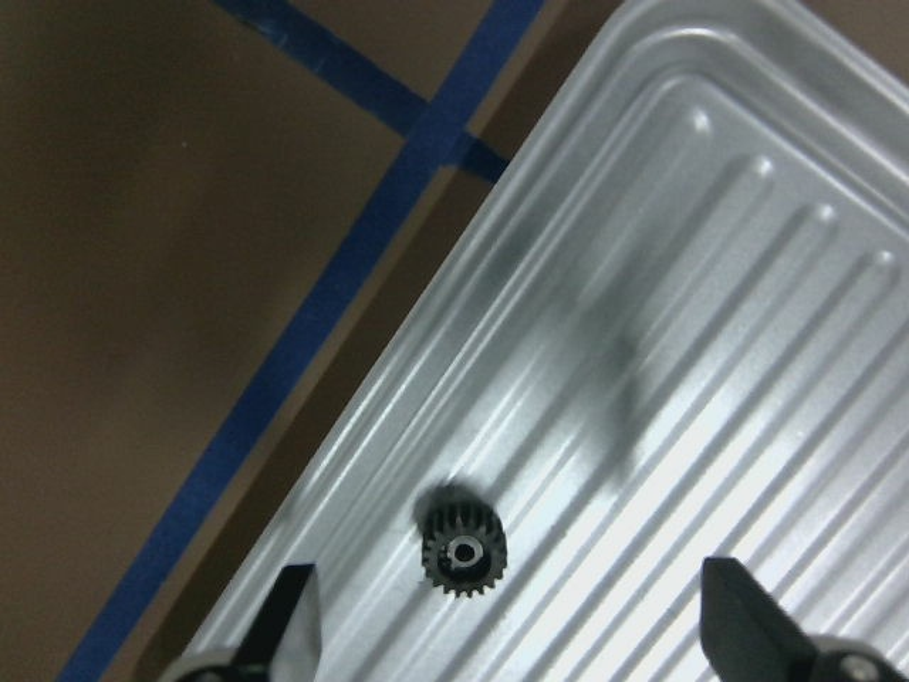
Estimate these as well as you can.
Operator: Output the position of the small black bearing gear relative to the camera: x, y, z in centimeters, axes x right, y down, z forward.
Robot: (0.1, 5.4, 16.4)
